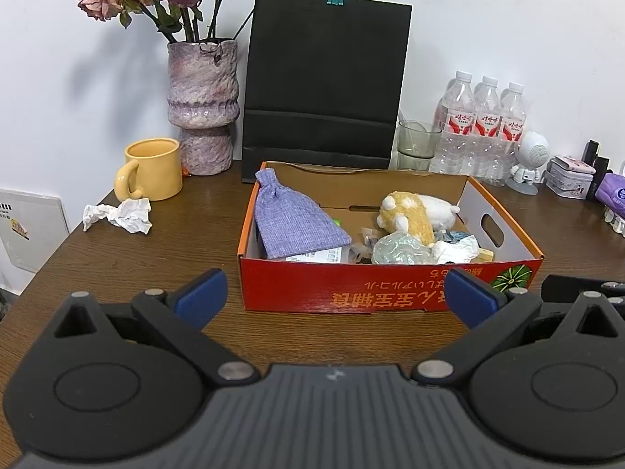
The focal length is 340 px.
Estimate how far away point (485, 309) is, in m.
0.101
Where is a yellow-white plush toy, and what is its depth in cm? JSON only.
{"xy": [412, 217], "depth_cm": 42.2}
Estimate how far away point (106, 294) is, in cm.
30.4
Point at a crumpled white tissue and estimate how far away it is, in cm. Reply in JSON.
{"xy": [119, 215], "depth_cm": 41.9}
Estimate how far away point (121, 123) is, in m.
0.646
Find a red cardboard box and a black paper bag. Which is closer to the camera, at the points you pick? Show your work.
Red cardboard box: pixel (384, 290), depth: about 32.0 cm
Black paper bag: pixel (325, 87), depth: about 53.4 cm
Compare the depths: 32.0 < 53.4
Closer to the camera: red cardboard box
